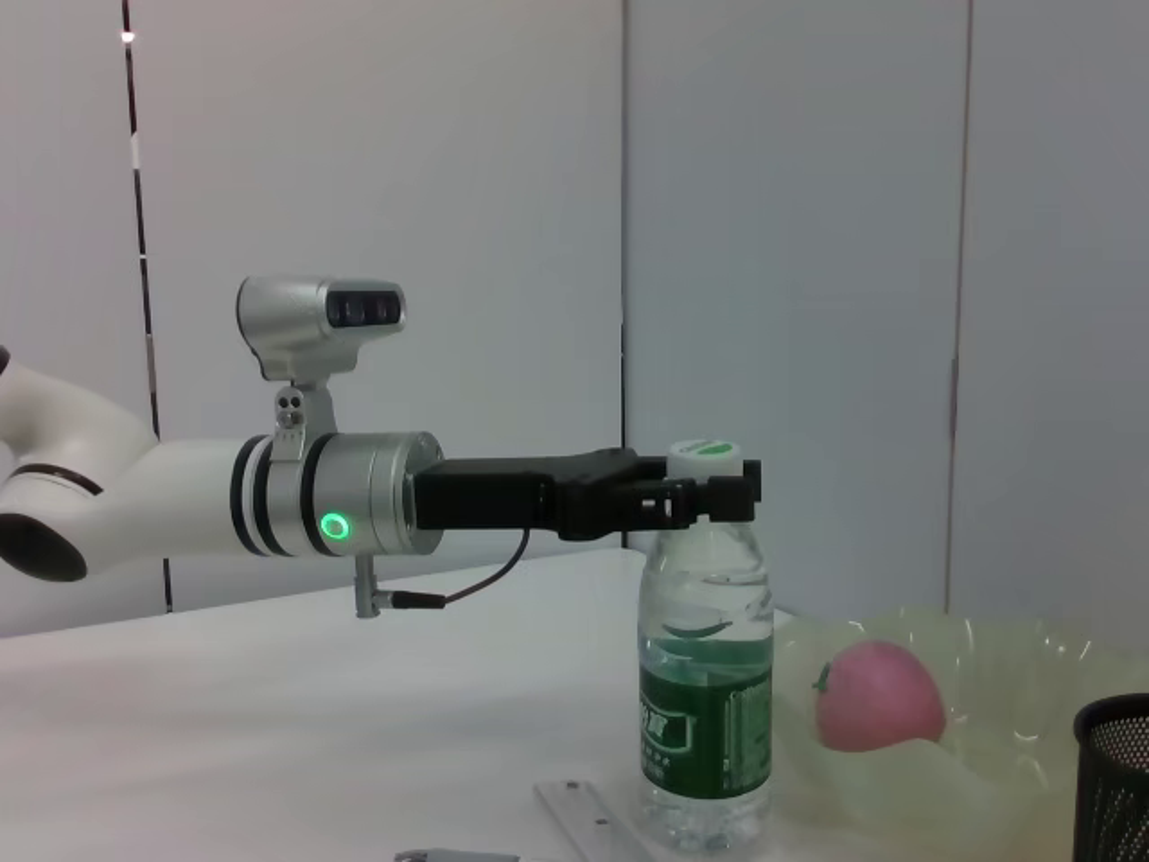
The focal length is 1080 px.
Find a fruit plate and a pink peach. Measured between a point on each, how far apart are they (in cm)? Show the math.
Fruit plate: pixel (1004, 756), depth ≈ 58.3 cm
Pink peach: pixel (882, 697), depth ≈ 55.2 cm
Gap across the image ≈ 8.3 cm
Depth gap = 58.3 - 55.2 = 3.1 cm
Total distance = √(gap across the image² + depth gap²) = √(8.3² + 3.1²) = 8.9 cm
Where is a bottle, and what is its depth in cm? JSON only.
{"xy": [704, 717], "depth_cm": 46.9}
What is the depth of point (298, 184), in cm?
87.3
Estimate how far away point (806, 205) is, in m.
0.774
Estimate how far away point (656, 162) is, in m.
0.939
